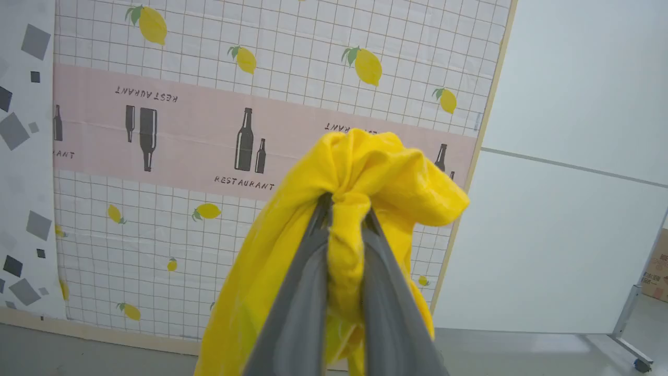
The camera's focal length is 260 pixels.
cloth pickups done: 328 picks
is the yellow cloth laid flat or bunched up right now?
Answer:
bunched up
What is the distance between the camera and the spot at (x=212, y=26)? Answer in centimeters.
Answer:
About 66.0 cm
How far is the spot at (x=207, y=159) away from the spot at (x=193, y=141)? Answer in centimeters.
Answer:
About 6.3 cm
how far between the spot at (x=212, y=26) and the spot at (x=557, y=127)
Answer in centimeters.
Answer:
About 125.4 cm
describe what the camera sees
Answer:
A gripper holds up a piece of yellow fabric in front of a panel printed with lemons, bottles and the word restaurant, with a plain white board to the right.
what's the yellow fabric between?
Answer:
The yellow fabric is between the gripper's two dark fingers.
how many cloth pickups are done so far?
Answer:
328 picks are done so far.
Find the distance between the lemon-print panel @ (x=208, y=79) and the spot at (x=51, y=215). Answer in centimeters.
Answer:
About 64.7 cm
